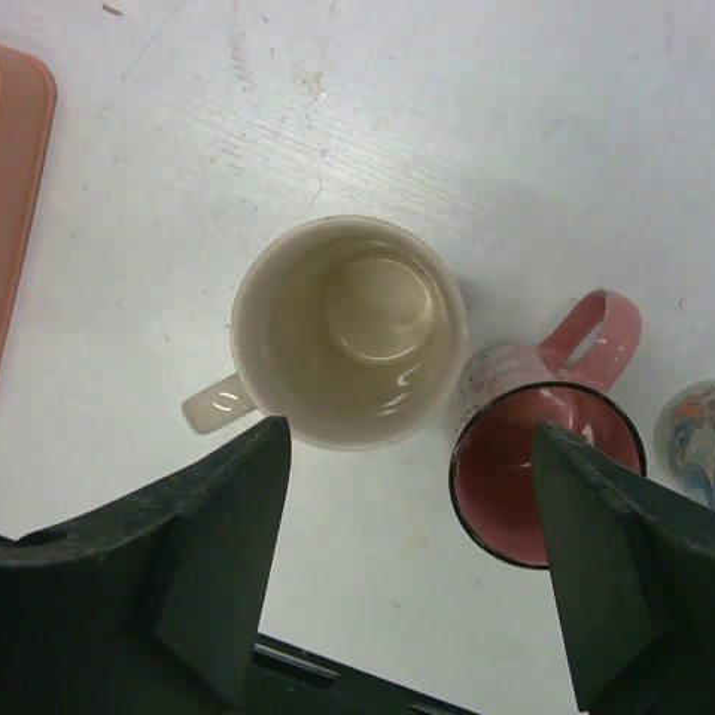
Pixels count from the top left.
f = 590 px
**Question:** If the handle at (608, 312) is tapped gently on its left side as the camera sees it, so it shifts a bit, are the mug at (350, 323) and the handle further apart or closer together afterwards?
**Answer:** Further apart.

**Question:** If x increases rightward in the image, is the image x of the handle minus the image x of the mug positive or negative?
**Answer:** Positive.

